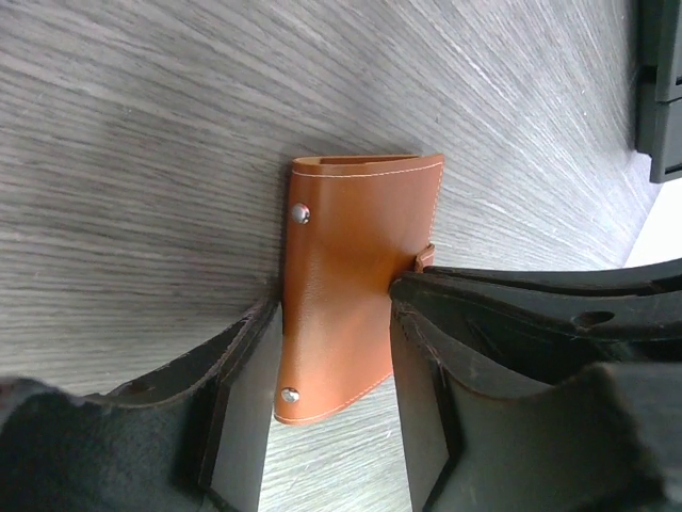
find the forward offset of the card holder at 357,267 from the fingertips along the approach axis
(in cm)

Around 1.5 cm

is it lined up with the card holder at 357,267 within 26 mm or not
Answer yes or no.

Yes

